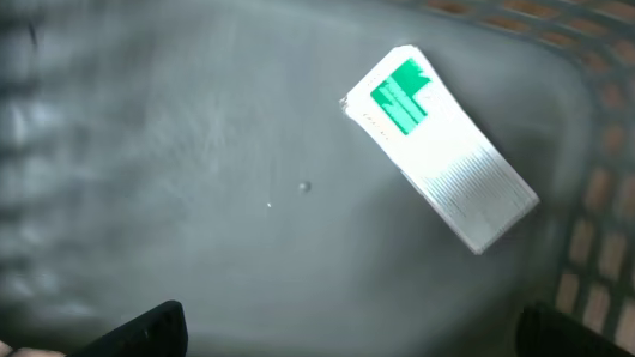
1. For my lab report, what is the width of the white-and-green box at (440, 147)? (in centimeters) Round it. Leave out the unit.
5
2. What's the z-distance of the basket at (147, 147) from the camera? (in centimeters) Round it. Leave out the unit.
22
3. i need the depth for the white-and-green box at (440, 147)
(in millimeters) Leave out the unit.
225
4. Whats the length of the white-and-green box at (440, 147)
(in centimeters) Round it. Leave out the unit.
13
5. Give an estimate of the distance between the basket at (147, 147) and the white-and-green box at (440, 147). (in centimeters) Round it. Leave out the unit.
17
